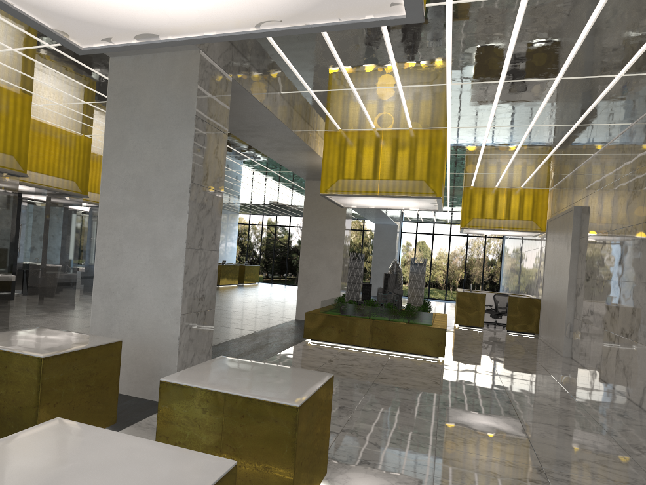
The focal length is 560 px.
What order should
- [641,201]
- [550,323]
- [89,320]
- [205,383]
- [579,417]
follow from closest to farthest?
[205,383], [579,417], [641,201], [89,320], [550,323]

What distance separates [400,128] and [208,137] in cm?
779

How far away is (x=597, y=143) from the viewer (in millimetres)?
16636

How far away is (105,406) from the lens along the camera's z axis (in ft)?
20.7

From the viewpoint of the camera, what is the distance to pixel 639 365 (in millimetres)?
12700

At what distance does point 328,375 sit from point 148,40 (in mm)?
3729

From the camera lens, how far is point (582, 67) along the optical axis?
10715 millimetres

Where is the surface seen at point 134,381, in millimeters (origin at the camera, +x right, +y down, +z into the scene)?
(-2872, 2155, 8235)

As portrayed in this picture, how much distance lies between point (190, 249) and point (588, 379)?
1111 cm

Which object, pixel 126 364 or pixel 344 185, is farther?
pixel 344 185

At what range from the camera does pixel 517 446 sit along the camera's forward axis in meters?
8.49

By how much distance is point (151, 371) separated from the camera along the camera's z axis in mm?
8185

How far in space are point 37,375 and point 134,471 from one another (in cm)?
299

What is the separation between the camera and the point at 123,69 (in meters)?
8.51

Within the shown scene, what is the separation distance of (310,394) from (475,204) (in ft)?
71.7

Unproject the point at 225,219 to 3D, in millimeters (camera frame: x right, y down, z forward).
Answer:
(-7988, -1952, 46180)

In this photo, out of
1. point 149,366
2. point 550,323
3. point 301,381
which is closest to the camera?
point 301,381

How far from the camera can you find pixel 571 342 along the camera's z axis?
1907cm

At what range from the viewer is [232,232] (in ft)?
158

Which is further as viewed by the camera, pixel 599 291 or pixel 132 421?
pixel 599 291

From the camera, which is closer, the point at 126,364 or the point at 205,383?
the point at 205,383

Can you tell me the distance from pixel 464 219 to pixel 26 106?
18632 millimetres

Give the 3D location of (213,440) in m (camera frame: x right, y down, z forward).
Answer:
(-0.93, 1.71, 4.73)
